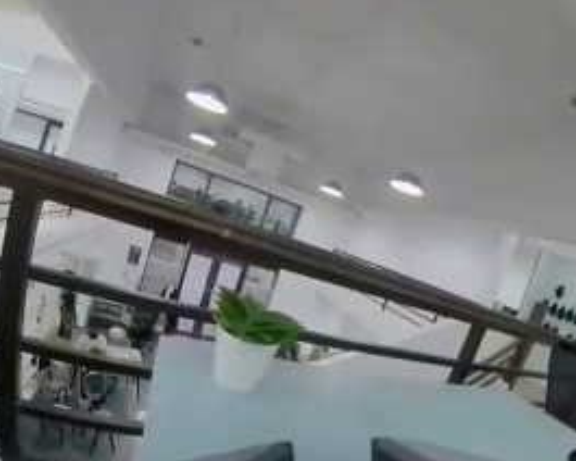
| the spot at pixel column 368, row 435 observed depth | 0.46 m |
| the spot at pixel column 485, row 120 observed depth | 3.56 m |
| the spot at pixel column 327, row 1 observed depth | 3.03 m |
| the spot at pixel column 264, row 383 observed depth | 0.54 m |
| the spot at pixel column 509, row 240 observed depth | 4.40 m |
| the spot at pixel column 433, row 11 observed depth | 2.65 m |
